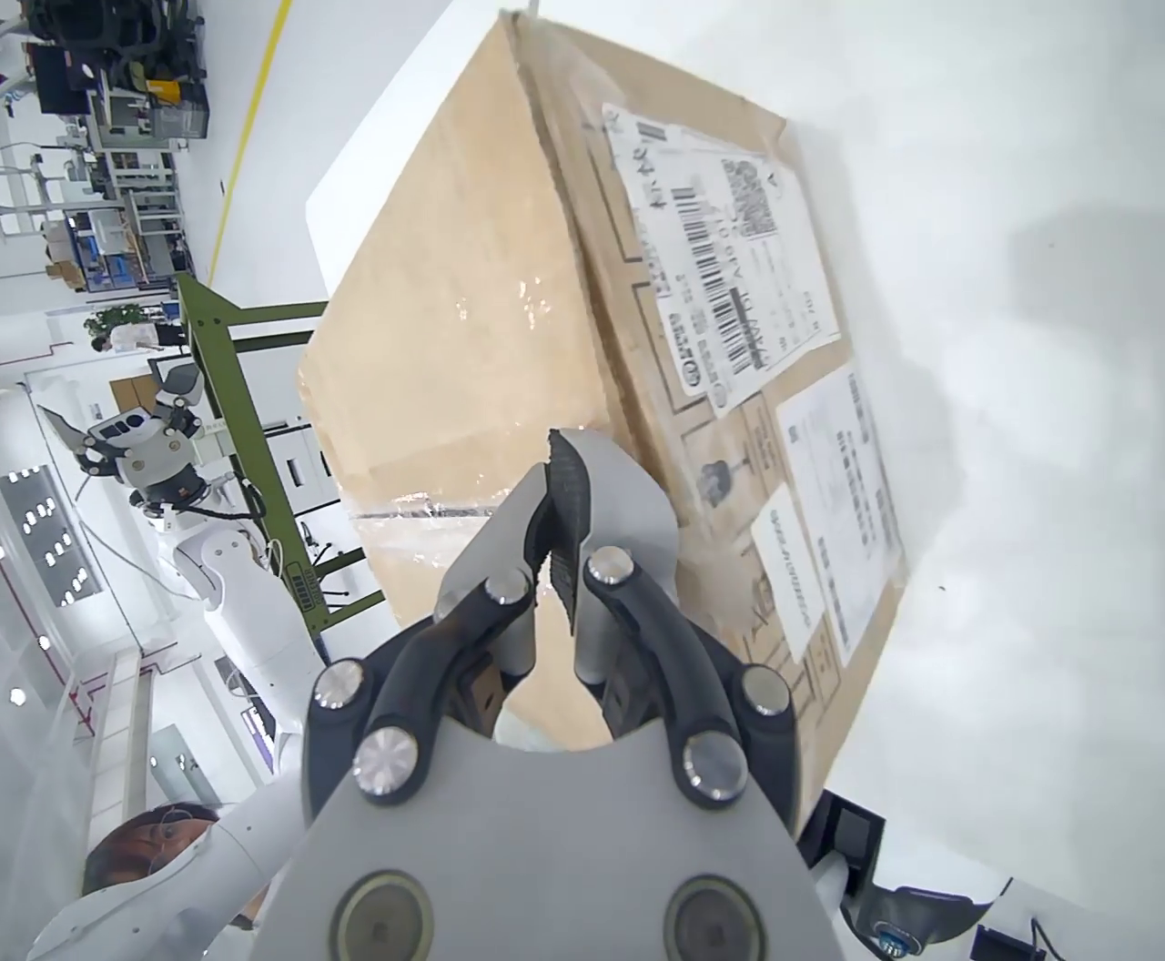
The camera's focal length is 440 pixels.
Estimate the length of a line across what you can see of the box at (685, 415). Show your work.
Real span: about 27.1 cm
Opposite edges: (355, 257), (893, 515)
Span in pixels = sqrt((893 - 355)^2 + (515 - 257)^2) = 597 px
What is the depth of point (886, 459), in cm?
20.4
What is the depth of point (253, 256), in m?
3.05
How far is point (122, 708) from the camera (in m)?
4.52
